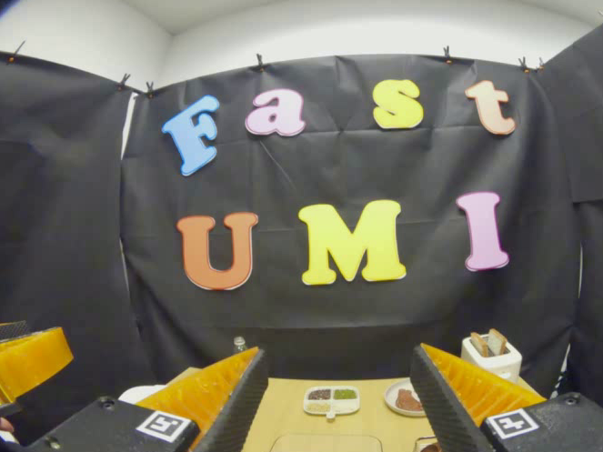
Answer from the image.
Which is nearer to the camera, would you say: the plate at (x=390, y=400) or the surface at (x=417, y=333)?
the plate at (x=390, y=400)
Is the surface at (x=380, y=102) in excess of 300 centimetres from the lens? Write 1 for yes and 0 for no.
0
